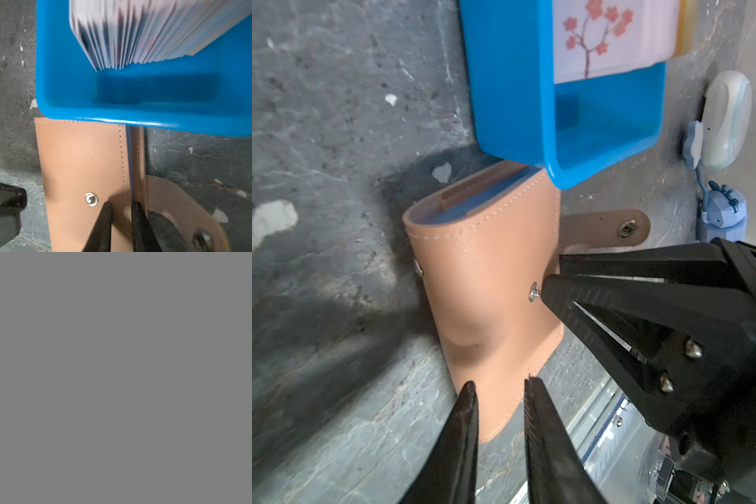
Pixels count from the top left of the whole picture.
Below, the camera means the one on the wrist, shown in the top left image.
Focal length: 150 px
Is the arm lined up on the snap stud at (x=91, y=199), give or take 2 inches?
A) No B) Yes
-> B
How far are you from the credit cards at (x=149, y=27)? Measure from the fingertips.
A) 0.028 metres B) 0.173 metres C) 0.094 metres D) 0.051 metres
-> C
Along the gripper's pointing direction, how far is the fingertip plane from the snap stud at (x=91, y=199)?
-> 0.005 metres
